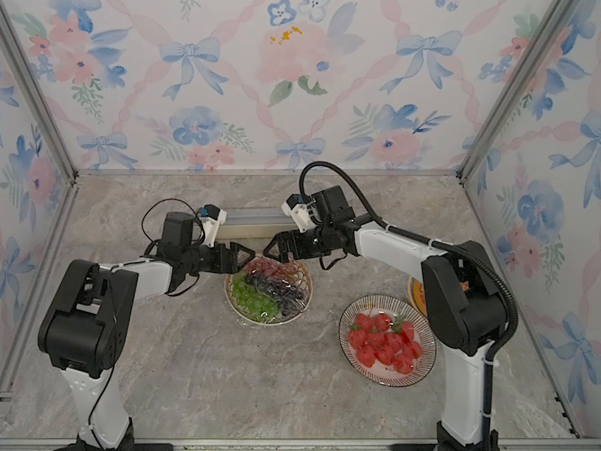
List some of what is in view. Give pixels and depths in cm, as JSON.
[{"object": "plate of red strawberries", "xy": [387, 340], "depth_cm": 87.1}]
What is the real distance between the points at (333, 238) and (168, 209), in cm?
52.6
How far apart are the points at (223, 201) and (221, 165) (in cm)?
14.0
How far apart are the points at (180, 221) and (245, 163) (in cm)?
50.1
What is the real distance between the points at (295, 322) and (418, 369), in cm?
26.6
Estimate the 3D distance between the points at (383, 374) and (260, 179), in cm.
62.3
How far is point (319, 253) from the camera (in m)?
0.883
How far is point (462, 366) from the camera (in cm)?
58.1
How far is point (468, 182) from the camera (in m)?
1.269
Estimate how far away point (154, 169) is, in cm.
126.2
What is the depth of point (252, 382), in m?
0.856
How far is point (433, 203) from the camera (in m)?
1.172
